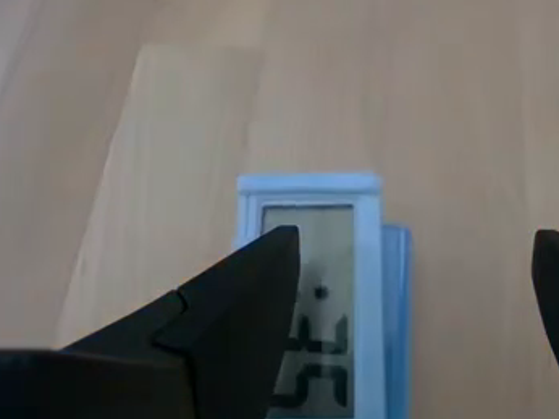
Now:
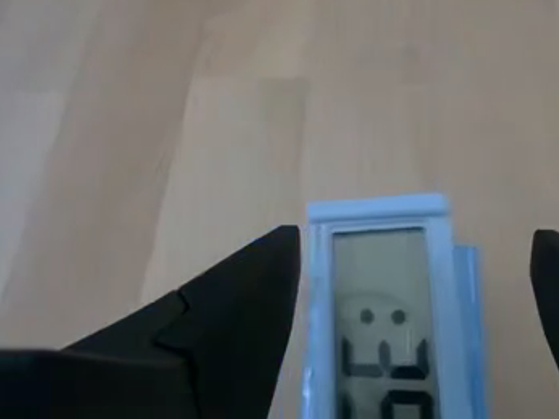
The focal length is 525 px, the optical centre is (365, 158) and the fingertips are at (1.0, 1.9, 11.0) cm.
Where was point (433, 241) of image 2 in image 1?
[361, 219]
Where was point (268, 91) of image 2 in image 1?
[219, 60]
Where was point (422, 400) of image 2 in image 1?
[337, 375]
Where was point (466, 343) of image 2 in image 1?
[386, 322]
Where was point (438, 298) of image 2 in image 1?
[361, 276]
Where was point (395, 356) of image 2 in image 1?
[314, 331]
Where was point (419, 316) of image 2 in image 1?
[341, 292]
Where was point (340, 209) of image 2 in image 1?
[272, 183]
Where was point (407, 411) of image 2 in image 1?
[322, 385]
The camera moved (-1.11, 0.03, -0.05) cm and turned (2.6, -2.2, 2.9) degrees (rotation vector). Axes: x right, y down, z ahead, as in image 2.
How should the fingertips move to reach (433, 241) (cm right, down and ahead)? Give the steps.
Match in image 1: (361, 219)
Lens distortion: small
Without the rotation = (361, 219) rotated by (-2.6, 2.2, -2.9) degrees = (385, 243)
Shift in x = 385 - 433 = -48 px
Pixels from centre = 385 - 365 = 20 px
Depth = (focal length * move right - pixels from centre * move ahead) / shift = (525 * (-1.11) - 20 * (-0.05)) / (-48) = (-582.75 - (-1)) / (-48) = -581.75 / (-48) = 12.1 cm
Right of the camera = (x - centre x) * depth / focal length = (433 - 365) * 12.1 / 525 = 1.6 cm
Down from the camera = (y - centre y) * depth / focal length = (241 - 158) * 12.1 / 525 = 1.9 cm
Offset = (right, down, depth) - fingertips = (1.6, 1.9, 12.1) - (1.0, 1.9, 11.0) = (0.6, 0.0, 1.1) cm
Would the fingertips close on that exact spot? maybe
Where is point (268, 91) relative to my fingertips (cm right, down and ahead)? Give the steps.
Match in image 1: (219, 60)
Lens distortion: small
Without the rotation = (219, 60) rotated by (-2.6, 2.2, -2.9) degrees = (237, 92)
Shift in x = 237 - 268 = -31 px
Pixels from centre = 237 - 365 = -128 px
Depth = (focal length * move right - pixels from centre * move ahead) / shift = (525 * (-1.11) - (-128) * (-0.05)) / (-31) = (-582.75 - 6.4) / (-31) = -589.15 / (-31) = 19.0 cm
Right of the camera = (x - centre x) * depth / focal length = (268 - 365) * 19.0 / 525 = -3.5 cm
Down from the camera = (y - centre y) * depth / focal length = (91 - 158) * 19.0 / 525 = -2.4 cm
Offset = (right, down, depth) - fingertips = (-3.5, -2.4, 19.0) - (1.0, 1.9, 11.0) = (-4.5, -4.3, 8.0) cm
Would the fingertips close on that exact spot? no
